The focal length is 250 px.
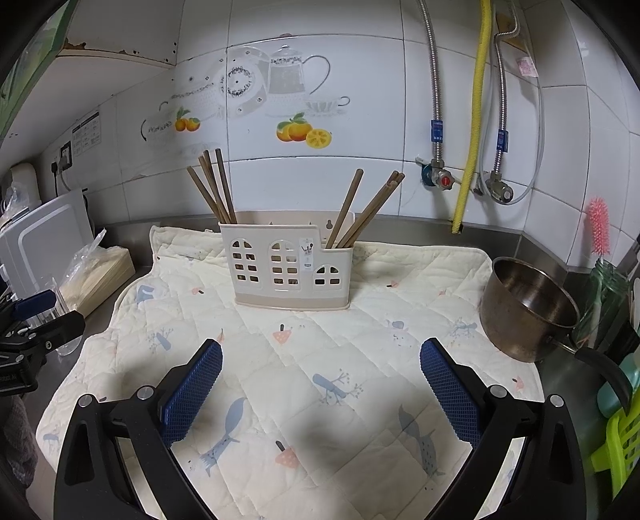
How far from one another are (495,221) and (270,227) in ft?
1.527

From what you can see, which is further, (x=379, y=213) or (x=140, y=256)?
(x=140, y=256)

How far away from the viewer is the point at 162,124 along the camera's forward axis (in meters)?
0.380

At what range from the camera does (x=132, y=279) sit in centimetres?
48.1

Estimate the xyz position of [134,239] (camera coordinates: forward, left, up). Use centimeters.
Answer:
(49.8, 47.3, 8.3)

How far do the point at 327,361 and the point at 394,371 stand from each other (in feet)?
0.283

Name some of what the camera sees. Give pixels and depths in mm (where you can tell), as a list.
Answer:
- dark handle (605, 371)
- mat (304, 360): 300 mm

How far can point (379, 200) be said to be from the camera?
10.59 inches

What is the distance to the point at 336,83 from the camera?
0.338 m

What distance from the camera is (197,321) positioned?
357 millimetres

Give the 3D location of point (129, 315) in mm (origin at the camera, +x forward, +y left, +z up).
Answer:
(349, 347, -79)

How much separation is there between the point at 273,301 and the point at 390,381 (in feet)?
0.703

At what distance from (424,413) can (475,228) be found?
0.373 meters

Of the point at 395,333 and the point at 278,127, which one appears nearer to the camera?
the point at 395,333

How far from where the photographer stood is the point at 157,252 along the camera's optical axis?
487mm

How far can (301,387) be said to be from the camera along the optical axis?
0.265 metres

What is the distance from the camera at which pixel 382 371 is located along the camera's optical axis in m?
0.282

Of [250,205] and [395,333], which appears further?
[250,205]
